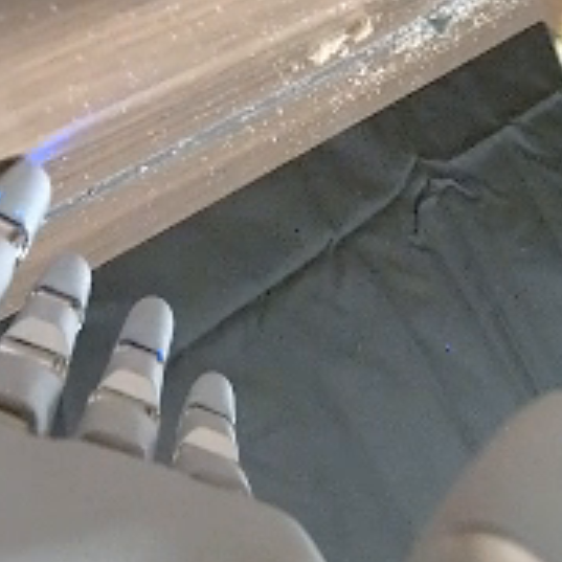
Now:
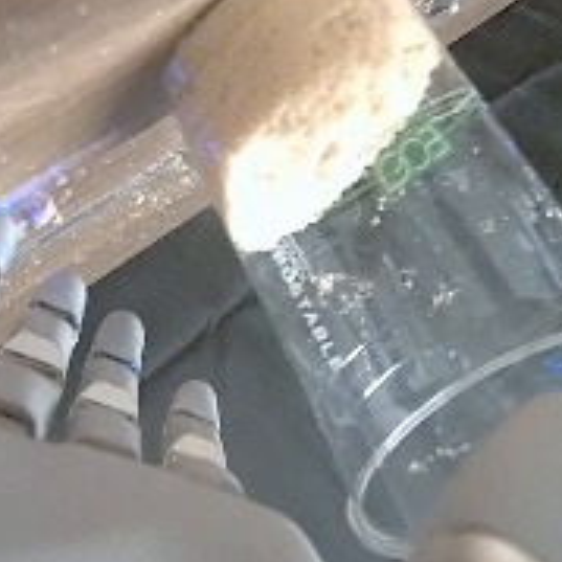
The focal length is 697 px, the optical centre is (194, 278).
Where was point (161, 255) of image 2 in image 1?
[291, 176]
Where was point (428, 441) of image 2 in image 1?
out of view
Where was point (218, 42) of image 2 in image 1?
out of view
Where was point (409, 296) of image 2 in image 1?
out of view
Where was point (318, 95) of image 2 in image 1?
out of view
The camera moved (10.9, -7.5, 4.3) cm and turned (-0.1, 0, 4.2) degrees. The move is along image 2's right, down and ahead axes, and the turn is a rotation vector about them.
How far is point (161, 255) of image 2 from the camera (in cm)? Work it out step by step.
Match in image 1: (291, 176)
Lens distortion: small, but non-square pixels can throw off triangulation
Depth ≈ 58.9 cm
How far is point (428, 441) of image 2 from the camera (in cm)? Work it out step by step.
Match in image 1: out of view, so can't triangulate
Depth ≈ 15.7 cm
